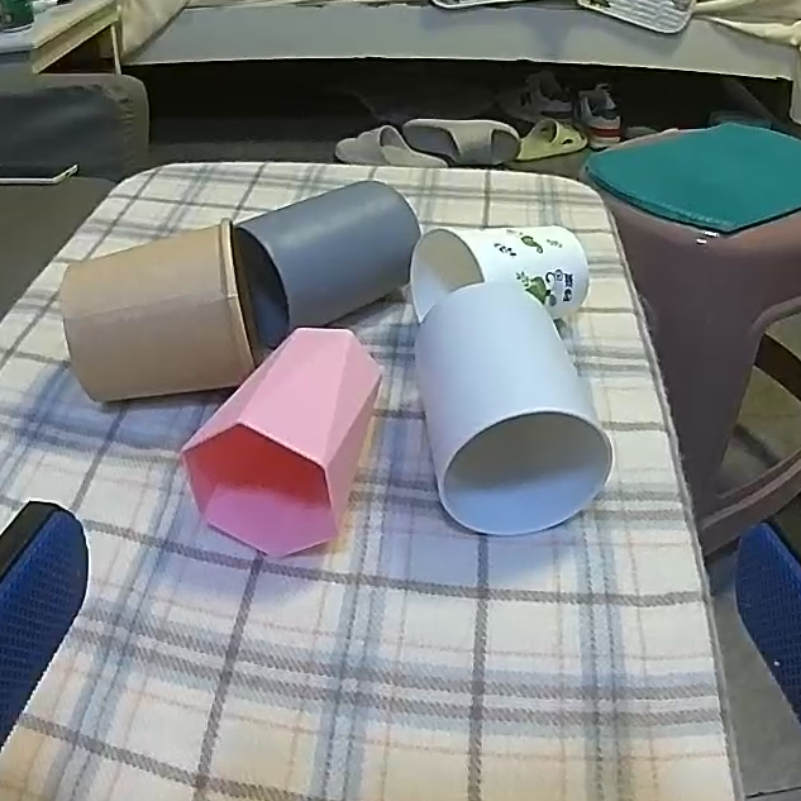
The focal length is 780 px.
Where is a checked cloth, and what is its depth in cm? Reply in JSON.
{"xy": [397, 799], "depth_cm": 21.8}
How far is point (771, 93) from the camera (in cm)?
198.8
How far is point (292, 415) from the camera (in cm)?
29.6
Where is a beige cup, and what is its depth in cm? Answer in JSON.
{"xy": [151, 319], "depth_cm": 35.0}
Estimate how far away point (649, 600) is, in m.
0.286
